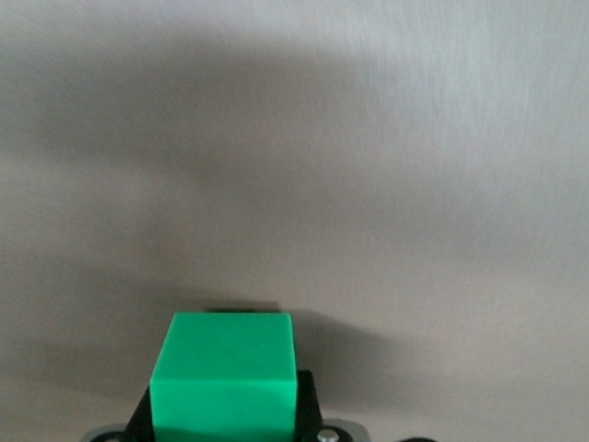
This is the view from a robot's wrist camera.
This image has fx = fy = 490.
| the green cube at column 224, row 403 depth estimate | 11.9 cm. |
| depth of the surface at column 502, row 355 | 15.6 cm. |
| distance camera to the surface at column 231, row 233 | 14.5 cm. |
| farther of the surface at column 202, row 336 and the surface at column 304, row 441 | The surface at column 202, row 336. |
| the surface at column 38, row 257 z distance from camera | 14.7 cm. |
| depth of the surface at column 435, row 247 | 14.6 cm. |
| the surface at column 231, row 233–the green cube at column 224, row 403 distance | 4.8 cm. |
| estimated depth of the surface at column 25, row 76 | 13.1 cm. |
